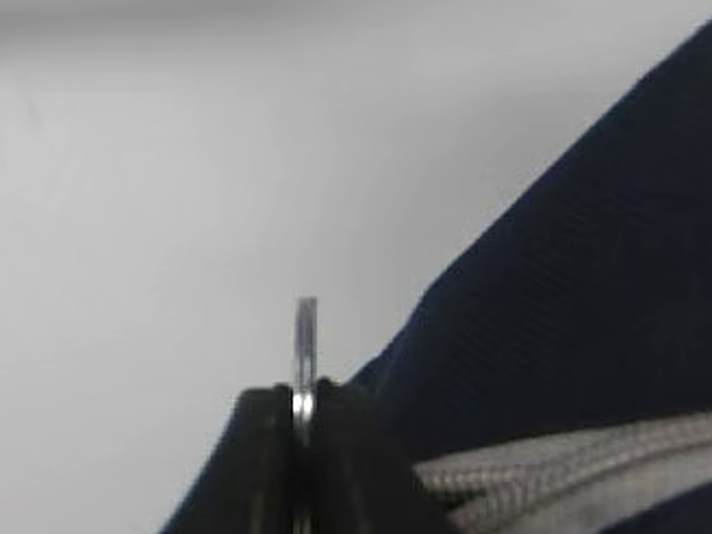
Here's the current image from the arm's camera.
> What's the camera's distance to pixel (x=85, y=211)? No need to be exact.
Roughly 42 centimetres from the viewpoint.
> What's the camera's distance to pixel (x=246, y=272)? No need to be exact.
Roughly 41 centimetres from the viewpoint.
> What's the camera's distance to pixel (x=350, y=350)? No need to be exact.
Roughly 39 centimetres from the viewpoint.
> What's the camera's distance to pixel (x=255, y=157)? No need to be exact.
Roughly 45 centimetres from the viewpoint.
